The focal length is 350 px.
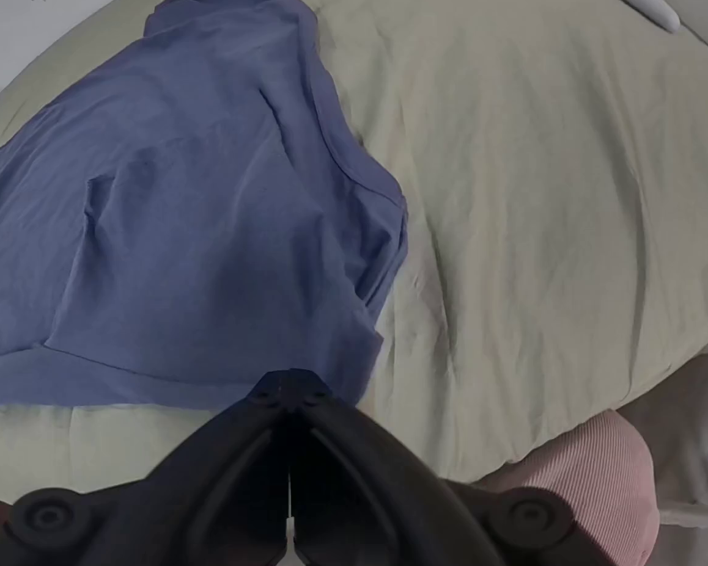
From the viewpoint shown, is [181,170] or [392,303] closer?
[392,303]

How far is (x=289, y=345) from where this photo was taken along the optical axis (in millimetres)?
157

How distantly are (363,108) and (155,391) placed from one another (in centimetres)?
21.6

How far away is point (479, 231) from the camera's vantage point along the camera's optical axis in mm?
170

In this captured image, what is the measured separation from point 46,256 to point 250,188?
0.202 m

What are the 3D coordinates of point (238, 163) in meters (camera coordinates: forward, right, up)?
(0.201, -0.072, 0.075)

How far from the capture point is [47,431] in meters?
0.164

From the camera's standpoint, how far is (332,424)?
80mm

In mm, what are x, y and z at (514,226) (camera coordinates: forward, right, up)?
(167, 83, 26)

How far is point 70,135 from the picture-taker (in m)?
0.280

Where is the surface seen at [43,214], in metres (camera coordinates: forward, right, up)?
(0.236, -0.295, 0.057)

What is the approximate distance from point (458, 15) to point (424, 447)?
12.79 inches

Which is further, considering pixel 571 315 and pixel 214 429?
pixel 571 315

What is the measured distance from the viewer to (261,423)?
0.258ft

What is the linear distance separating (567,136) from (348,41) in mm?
191

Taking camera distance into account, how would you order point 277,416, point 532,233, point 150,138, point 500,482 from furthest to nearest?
1. point 150,138
2. point 532,233
3. point 500,482
4. point 277,416

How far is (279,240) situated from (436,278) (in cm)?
8.0

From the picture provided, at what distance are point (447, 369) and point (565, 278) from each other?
7.3 centimetres

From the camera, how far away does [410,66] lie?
0.222 meters

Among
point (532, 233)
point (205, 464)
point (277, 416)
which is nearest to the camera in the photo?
point (205, 464)

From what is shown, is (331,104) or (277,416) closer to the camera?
(277,416)

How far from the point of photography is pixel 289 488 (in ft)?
0.297

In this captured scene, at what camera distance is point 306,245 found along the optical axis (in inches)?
6.66
